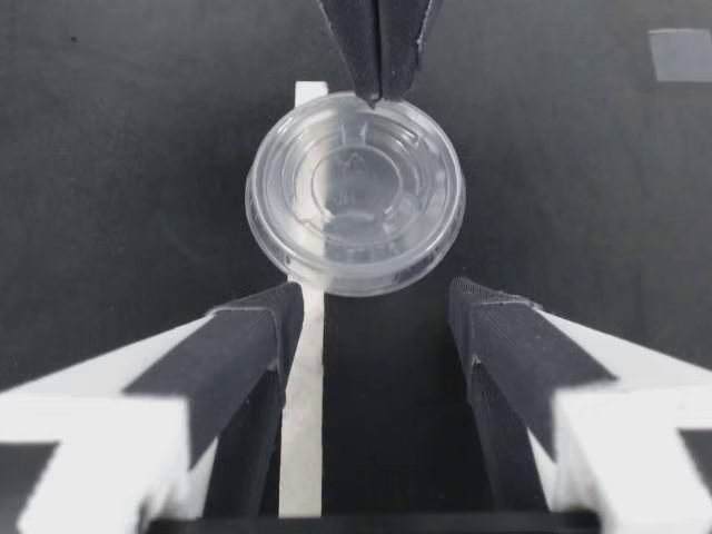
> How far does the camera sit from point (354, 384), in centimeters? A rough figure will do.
Roughly 17 centimeters
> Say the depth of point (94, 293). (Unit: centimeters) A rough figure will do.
Roughly 17 centimeters
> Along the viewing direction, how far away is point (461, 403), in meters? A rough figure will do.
Roughly 0.16 meters
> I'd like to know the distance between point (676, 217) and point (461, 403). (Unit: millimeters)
Roughly 76 millimeters
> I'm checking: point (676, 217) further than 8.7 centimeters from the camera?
Yes
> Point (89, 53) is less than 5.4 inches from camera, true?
No
